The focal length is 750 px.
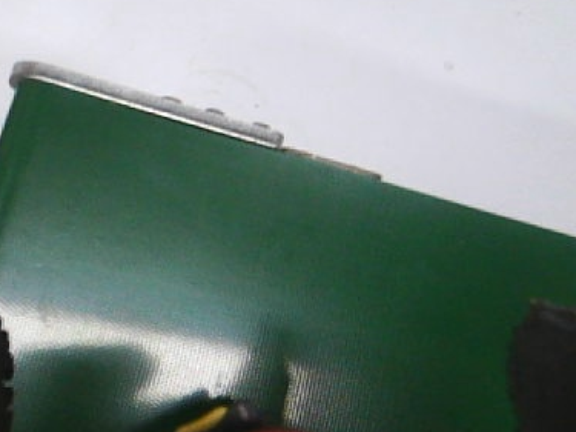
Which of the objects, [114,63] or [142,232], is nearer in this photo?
[142,232]

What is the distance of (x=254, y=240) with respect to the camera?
8.57 inches

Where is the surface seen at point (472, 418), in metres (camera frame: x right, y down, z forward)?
(0.053, 0.058, 0.222)

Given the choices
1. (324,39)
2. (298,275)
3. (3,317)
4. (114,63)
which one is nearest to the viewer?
(3,317)

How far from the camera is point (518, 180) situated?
31.6 centimetres

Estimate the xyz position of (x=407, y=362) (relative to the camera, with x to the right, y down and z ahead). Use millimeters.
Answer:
(35, 42, 221)

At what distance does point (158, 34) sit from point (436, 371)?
16.5 centimetres

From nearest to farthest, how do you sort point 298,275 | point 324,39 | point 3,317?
point 3,317
point 298,275
point 324,39

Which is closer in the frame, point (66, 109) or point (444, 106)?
point (66, 109)

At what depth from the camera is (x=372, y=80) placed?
311 mm

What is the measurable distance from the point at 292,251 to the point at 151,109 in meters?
0.058

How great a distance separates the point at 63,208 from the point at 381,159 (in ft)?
0.463

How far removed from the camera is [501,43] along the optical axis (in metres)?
0.328

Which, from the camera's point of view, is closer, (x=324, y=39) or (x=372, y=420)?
(x=372, y=420)

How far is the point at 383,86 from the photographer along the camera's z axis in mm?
311

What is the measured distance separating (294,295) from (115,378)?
0.178 feet

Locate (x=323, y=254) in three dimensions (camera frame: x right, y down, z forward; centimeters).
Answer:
(1.0, 1.1, 22.2)

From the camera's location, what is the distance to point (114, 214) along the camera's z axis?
0.210m

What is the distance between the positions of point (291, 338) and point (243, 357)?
0.015 meters

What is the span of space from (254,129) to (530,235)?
9.2 cm

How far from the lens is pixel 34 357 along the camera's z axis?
19.8cm

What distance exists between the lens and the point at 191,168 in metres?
0.217

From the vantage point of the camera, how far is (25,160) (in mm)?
207
